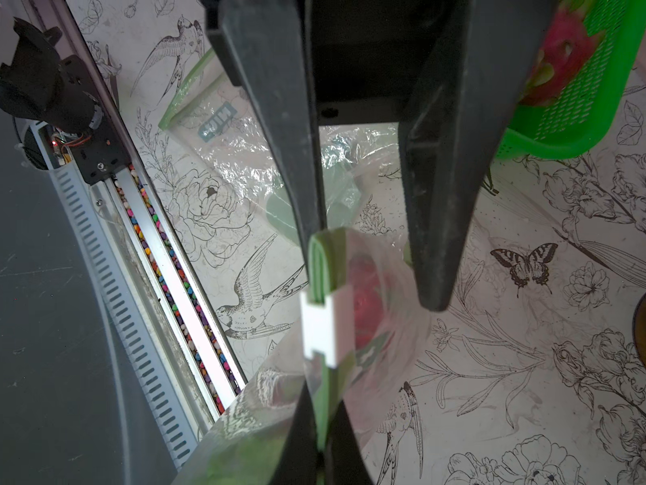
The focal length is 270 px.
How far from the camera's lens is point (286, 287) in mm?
388

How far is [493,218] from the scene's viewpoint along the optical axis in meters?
0.39

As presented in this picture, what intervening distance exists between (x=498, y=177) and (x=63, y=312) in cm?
65.6

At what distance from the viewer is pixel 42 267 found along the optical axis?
0.40 metres

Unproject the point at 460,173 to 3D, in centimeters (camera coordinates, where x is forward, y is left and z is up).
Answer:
(7.4, -3.7, 1.7)

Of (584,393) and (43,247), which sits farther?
(43,247)

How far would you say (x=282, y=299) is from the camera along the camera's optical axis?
0.39 meters

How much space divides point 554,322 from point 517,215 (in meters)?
0.14

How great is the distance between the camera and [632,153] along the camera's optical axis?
15.54 inches

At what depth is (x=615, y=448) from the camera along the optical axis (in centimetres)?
35.4

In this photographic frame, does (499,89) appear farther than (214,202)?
No

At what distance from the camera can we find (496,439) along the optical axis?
14.11 inches

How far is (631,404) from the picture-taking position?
14.15 inches

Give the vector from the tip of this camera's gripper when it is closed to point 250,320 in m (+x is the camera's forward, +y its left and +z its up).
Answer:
(0.288, 0.102, -0.053)

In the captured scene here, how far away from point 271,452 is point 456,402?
0.24 meters

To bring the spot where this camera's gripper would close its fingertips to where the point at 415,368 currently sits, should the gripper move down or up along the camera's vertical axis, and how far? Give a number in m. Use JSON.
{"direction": "down", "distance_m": 0.109}

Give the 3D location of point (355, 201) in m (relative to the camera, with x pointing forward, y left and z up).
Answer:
(0.396, -0.046, 0.055)

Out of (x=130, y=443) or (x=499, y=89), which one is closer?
(x=499, y=89)

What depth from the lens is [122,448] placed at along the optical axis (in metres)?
0.37

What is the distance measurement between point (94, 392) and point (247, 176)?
35.4cm

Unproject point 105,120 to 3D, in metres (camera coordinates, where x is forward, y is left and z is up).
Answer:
(0.414, 0.338, 0.177)

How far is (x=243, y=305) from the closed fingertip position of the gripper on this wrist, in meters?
0.31

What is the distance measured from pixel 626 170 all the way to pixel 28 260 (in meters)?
0.88

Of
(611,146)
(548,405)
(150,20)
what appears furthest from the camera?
(150,20)

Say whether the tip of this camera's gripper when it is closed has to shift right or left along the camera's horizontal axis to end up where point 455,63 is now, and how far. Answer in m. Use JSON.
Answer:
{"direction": "right", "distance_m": 0.034}

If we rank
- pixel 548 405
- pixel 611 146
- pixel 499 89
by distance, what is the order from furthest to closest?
pixel 611 146
pixel 548 405
pixel 499 89

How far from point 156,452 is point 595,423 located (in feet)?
1.89
